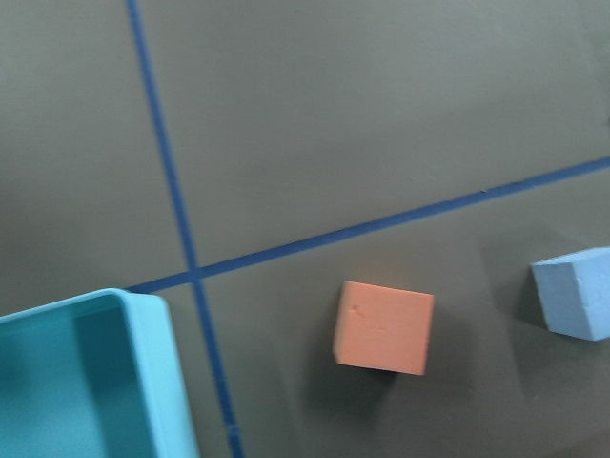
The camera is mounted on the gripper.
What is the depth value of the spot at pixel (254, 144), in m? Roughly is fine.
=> 0.40
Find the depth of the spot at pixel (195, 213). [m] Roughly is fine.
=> 0.39
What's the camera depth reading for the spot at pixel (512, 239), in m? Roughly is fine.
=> 0.39
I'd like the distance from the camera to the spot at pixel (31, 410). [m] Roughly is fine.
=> 0.38
